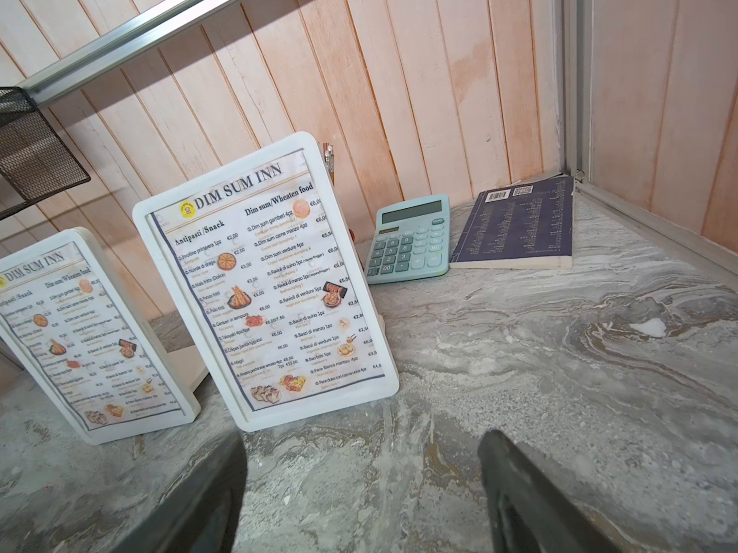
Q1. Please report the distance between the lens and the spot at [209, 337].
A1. around 28.8 centimeters

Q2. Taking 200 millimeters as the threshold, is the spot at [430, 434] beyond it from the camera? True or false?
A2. true

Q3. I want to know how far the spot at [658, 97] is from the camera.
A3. around 35.8 centimeters

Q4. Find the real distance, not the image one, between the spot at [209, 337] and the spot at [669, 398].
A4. around 36.0 centimeters

